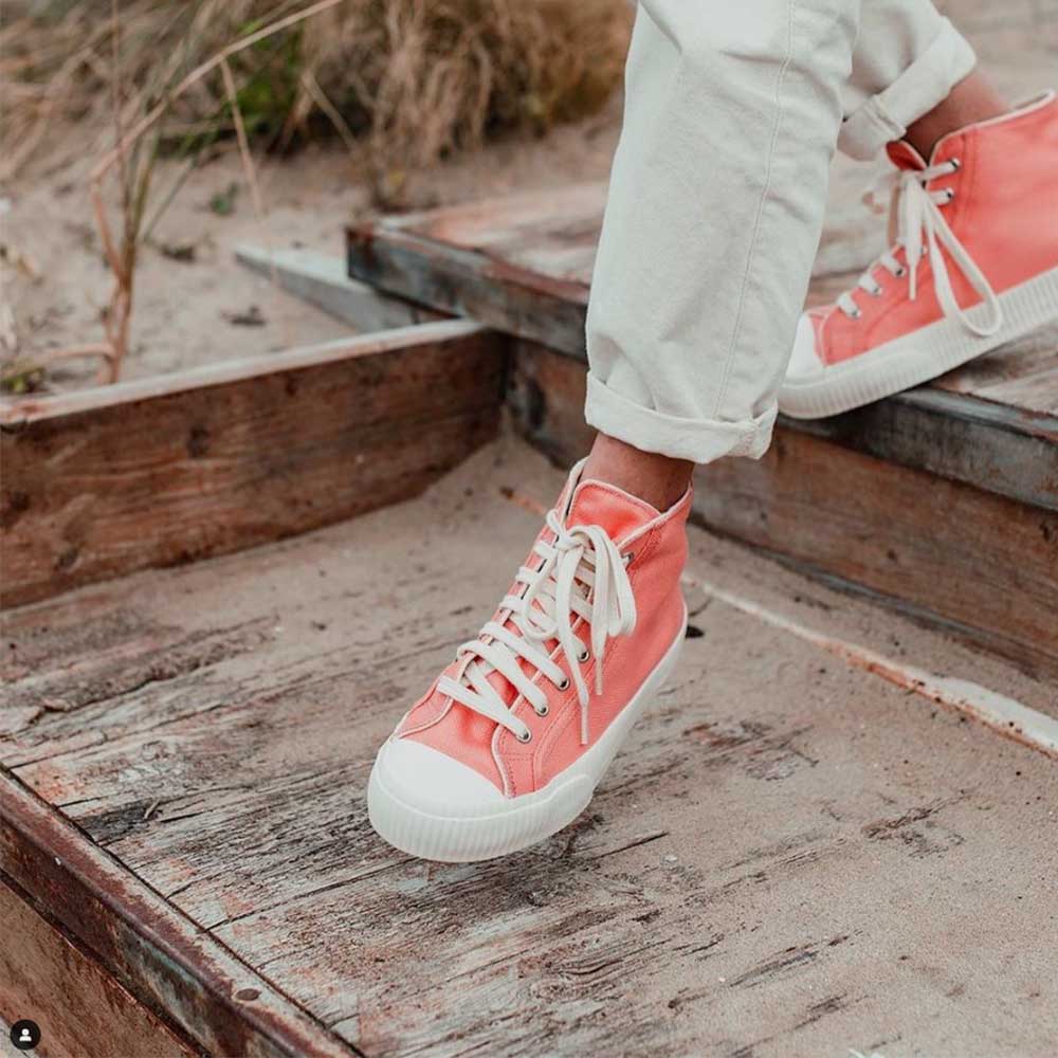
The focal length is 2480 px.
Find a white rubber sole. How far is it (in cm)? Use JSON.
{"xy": [516, 812], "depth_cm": 166.1}
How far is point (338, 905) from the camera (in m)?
1.667
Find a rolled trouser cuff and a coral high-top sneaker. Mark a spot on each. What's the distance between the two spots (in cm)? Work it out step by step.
Rolled trouser cuff: pixel (675, 427), depth ≈ 166.5 cm
Coral high-top sneaker: pixel (542, 685), depth ≈ 170.8 cm
Gap across the image ≈ 19.7 cm
Depth gap = 170.8 - 166.5 = 4.3 cm
Distance = sqrt(gap across the image^2 + depth gap^2) = sqrt(19.7^2 + 4.3^2) = 20.2 cm
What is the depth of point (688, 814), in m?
1.777
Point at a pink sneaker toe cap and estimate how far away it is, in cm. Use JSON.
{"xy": [434, 781], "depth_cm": 164.7}
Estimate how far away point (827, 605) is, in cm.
209.2
